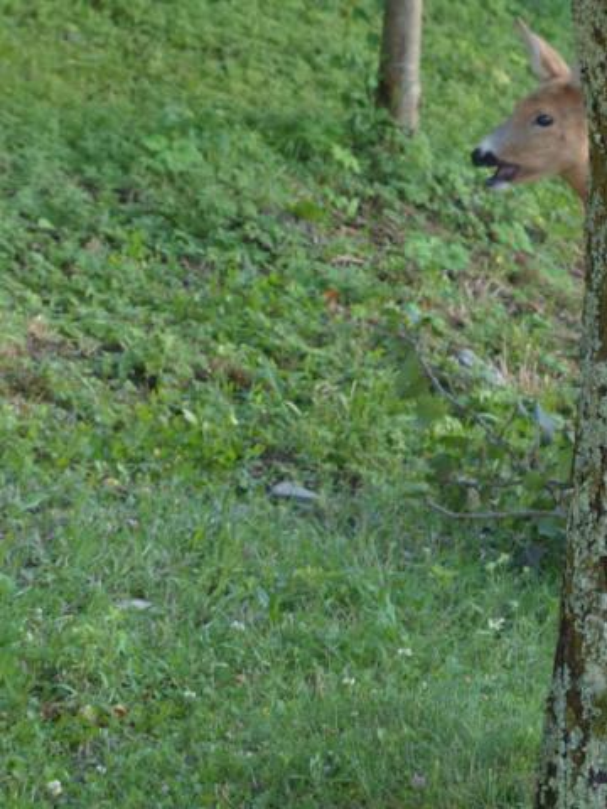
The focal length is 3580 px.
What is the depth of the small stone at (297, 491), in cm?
1332.4
